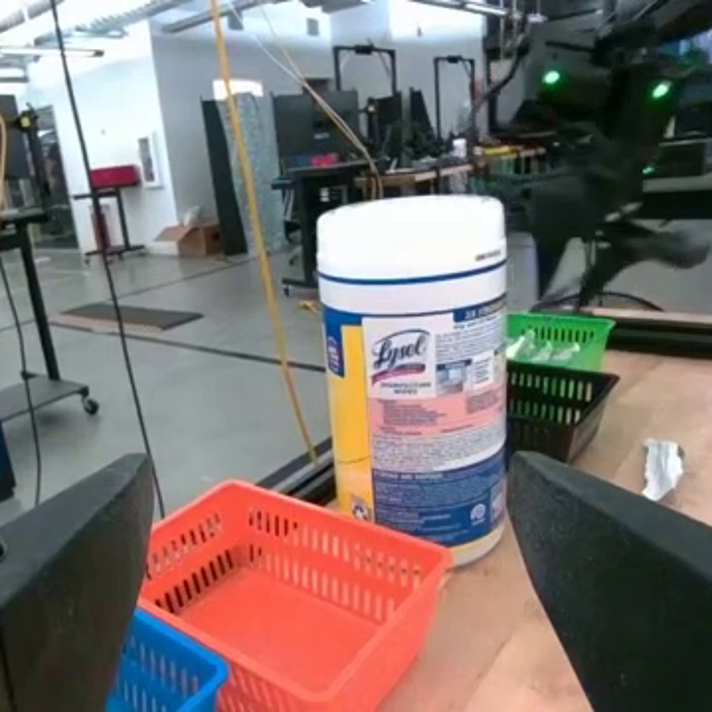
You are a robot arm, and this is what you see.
### depth from camera for the orange bin near [299, 586]
A: 31 inches B: 15 inches
B

### What's the camera's distance to the blue bin near [173, 675]?
A: 6 inches B: 4 inches C: 11 inches
C

### Relative to the gripper, how far over to the left or right is the blue bin near [173, 675]?
A: left 2 inches B: right 2 inches
A

